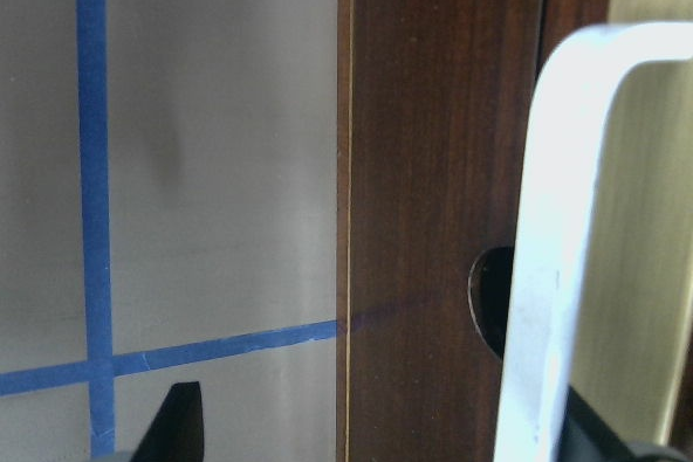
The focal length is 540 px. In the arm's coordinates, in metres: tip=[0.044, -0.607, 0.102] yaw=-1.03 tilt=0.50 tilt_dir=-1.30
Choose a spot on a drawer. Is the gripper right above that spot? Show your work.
Drawer: at (447, 90)
Going straight down, the gripper lands at: (245, 274)
Gap right in the image ~ 0.050 m
Gap up in the image ~ 0.084 m
Image right, in the arm's axes = (cos(yaw), sin(yaw)) = (cos(-1.03), sin(-1.03)) = (0.515, -0.857)
Image up, in the arm's axes = (-sin(yaw), cos(yaw)) = (0.857, 0.515)
Move = gap right * image right + gap up * image up = 0.050 * (0.515, -0.857) + 0.084 * (0.857, 0.515) = (0.098, 0.000) m
New position = tip + move = (0.044, -0.607) + (0.098, 0.000) = (0.142, -0.607) m
Length of the move = sqrt(0.098**2 + 0.000**2) = 0.098 m
Lined up (within 0.02 m)? 0.098 >= 0.02, so no
